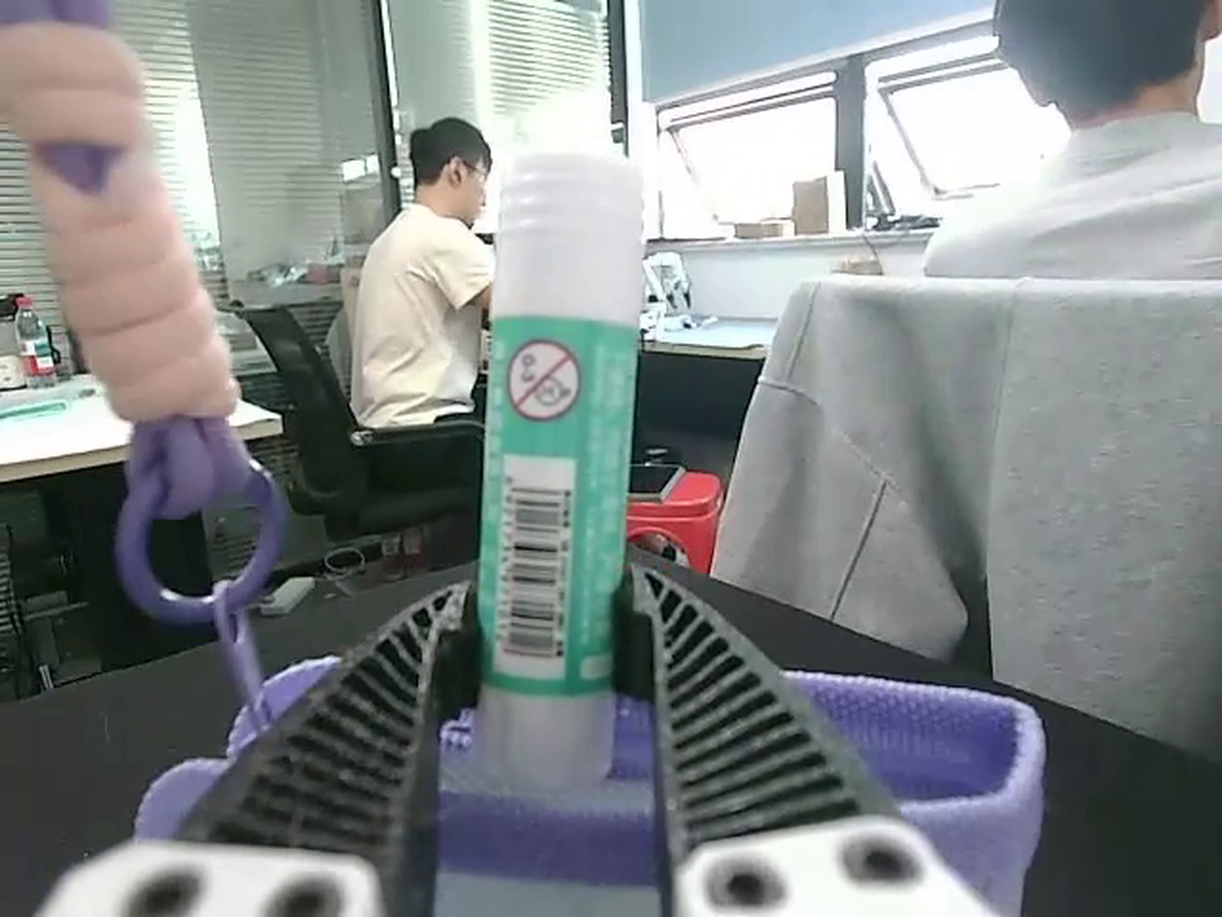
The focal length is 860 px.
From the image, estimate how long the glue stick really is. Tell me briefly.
Approximately 0.090 m.
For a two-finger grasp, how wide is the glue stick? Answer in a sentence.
It measures about 0.021 m.
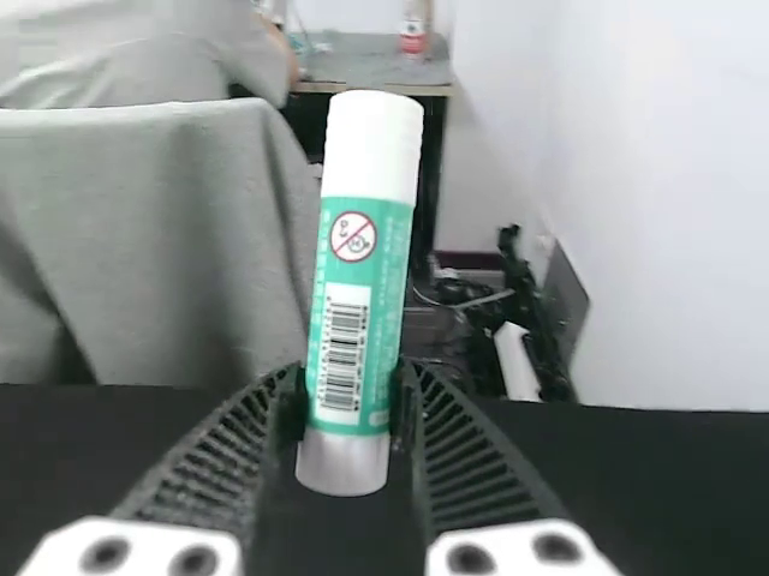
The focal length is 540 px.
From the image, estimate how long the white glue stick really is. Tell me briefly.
Approximately 0.096 m.
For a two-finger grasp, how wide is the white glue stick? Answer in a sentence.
It measures about 0.022 m.
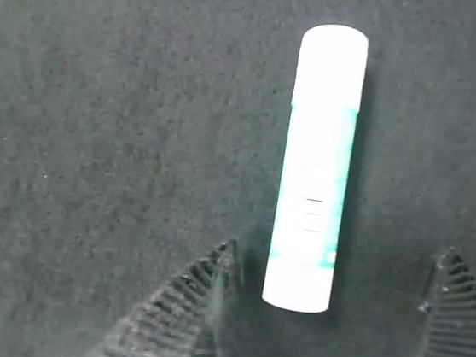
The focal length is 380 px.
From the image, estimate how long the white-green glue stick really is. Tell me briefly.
Approximately 0.101 m.
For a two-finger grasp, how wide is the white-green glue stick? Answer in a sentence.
It measures about 0.024 m.
